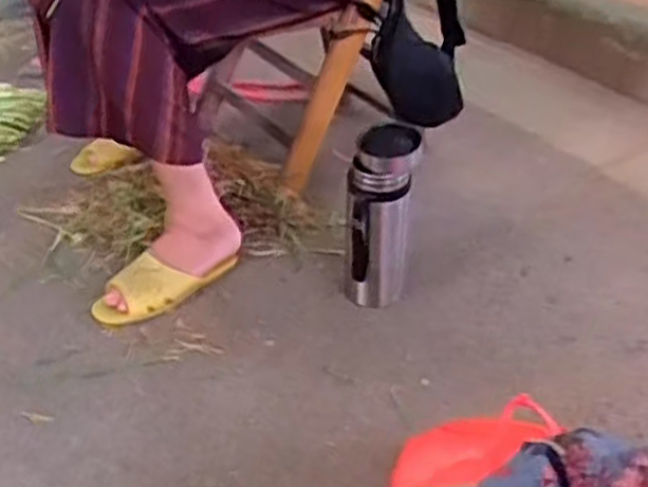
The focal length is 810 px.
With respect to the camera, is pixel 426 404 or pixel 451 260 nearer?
pixel 426 404

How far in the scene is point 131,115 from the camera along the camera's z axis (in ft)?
3.473

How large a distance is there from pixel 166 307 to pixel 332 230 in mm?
286

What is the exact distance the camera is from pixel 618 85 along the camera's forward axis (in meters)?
1.334

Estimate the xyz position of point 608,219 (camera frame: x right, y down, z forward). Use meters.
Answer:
(0.413, -0.034, 1.229)

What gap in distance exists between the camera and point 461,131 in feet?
4.673

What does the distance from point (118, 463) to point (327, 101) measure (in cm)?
60.7

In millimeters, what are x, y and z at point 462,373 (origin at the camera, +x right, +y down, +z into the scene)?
(174, 165, 1042)

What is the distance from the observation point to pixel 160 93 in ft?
3.407

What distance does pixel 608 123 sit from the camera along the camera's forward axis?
1.361m

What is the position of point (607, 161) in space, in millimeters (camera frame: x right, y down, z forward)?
(452, -131, 1351)

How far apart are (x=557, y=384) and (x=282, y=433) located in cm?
34.7

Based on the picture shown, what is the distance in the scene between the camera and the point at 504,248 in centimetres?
120.2

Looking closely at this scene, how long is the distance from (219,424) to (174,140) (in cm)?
38.5

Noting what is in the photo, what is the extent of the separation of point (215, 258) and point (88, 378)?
0.256 metres

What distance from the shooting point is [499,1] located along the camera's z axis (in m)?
1.337

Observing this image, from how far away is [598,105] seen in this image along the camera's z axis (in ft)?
4.482

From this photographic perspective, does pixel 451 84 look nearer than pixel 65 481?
No

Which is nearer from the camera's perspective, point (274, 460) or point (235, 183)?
point (274, 460)

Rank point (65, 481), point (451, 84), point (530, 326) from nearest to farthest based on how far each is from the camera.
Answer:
point (65, 481) → point (530, 326) → point (451, 84)

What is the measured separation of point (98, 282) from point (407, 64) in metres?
0.549

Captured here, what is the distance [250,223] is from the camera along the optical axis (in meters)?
1.235

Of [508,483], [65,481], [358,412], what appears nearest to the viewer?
[508,483]
